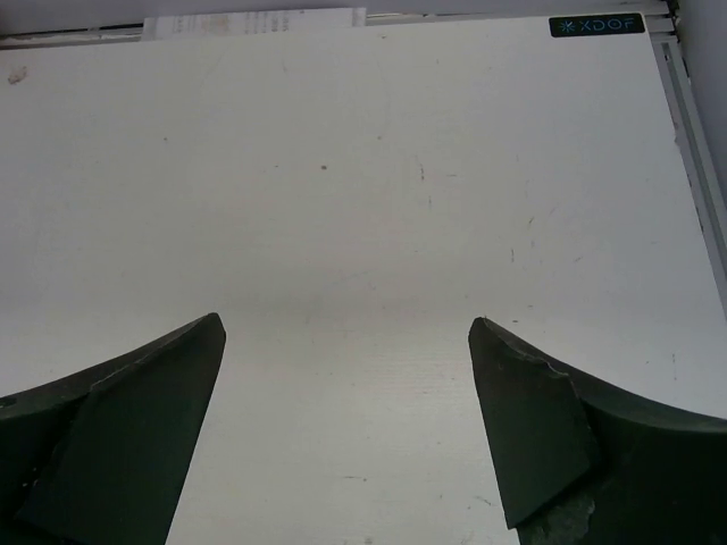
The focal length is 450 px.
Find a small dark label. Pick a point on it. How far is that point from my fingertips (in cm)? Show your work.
Where the fingertips would meet: at (344, 328), depth ≈ 14.9 cm
Small dark label: at (595, 25), depth ≈ 54.2 cm
Forward = object depth − fingertip depth = 54.2 − 14.9 = 39.3 cm
Right of the fingertips ≈ 29.2 cm
Down from the fingertips ≈ -32.9 cm
Straight-line distance = √(forward² + right² + down²) = √(39.3² + 29.2² + (-32.9)²) = 59.0 cm
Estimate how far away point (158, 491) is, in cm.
10.5
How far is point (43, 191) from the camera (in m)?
0.54
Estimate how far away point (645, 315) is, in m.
0.42
